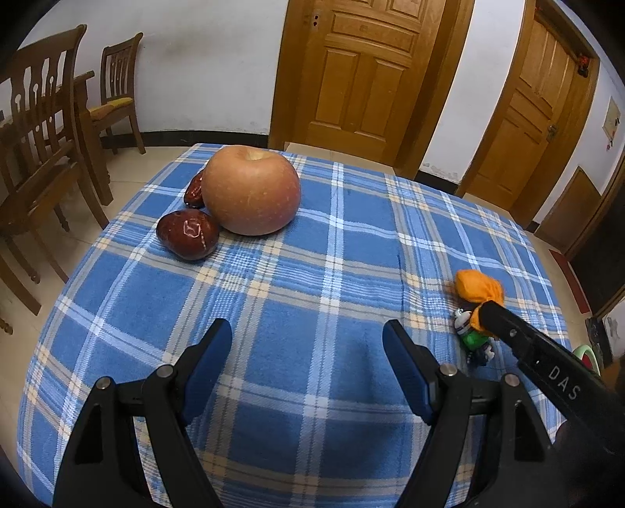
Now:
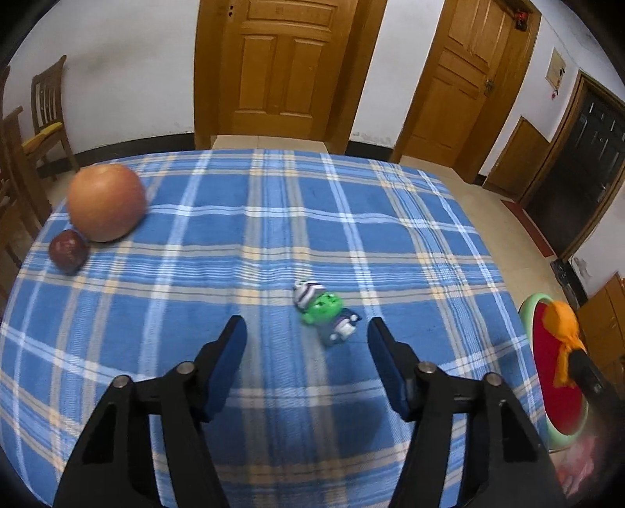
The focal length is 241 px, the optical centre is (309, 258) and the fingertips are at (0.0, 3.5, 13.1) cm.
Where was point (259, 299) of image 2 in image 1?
[425, 325]
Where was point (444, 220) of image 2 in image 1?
[531, 271]
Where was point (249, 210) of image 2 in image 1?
[400, 237]
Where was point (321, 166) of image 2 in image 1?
[444, 204]
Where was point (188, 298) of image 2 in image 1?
[363, 316]
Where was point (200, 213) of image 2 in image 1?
[355, 230]
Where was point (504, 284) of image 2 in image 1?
[567, 333]
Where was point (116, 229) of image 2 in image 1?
[272, 226]
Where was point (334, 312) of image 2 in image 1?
[484, 341]
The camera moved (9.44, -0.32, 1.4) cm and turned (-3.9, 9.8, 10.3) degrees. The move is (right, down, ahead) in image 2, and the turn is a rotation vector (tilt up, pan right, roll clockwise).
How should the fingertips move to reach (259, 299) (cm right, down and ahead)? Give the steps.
Match in image 1: (425, 325)
Lens distortion: too large to triangulate
Depth by eye ≈ 15.4 cm
Right of the camera = (x - centre x) · depth / focal length = (259 - 309) · 15.4 / 241 = -3.2 cm
Down from the camera = (y - centre y) · depth / focal length = (299 - 258) · 15.4 / 241 = 2.6 cm
From the fingertips = (right, down, depth) - fingertips = (-3.2, 2.6, 15.4) - (0.0, 3.5, 13.1) = (-3.2, -0.9, 2.3) cm
Between the fingers? no
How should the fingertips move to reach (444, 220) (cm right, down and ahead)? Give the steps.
Match in image 1: (531, 271)
Lens distortion: too large to triangulate
Depth by eye ≈ 25.0 cm
Right of the camera ≈ 15.9 cm
Down from the camera ≈ -4.5 cm
From the fingertips = (right, down, depth) - fingertips = (15.9, -4.5, 25.0) - (0.0, 3.5, 13.1) = (15.9, -8.0, 11.9) cm
Between the fingers? no
